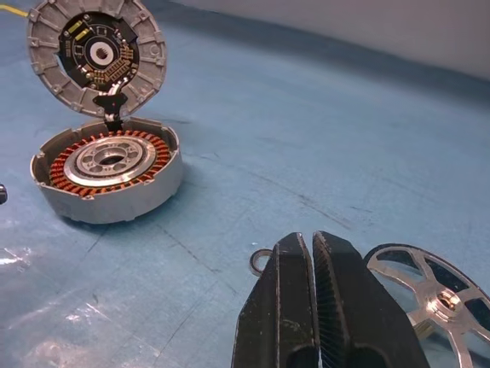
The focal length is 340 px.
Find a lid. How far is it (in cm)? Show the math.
Pixel: (91, 47)
Endpoints: (31, 58), (165, 58)
Apparent size = 165 - 31 = 134 px
Real size ≈ 9.6 cm
Distance = focal length × real size / apparent size = 340 × 9.6 / 134 = 24.4 cm
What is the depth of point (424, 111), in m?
0.38
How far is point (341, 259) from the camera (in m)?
0.08
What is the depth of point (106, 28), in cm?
25.4
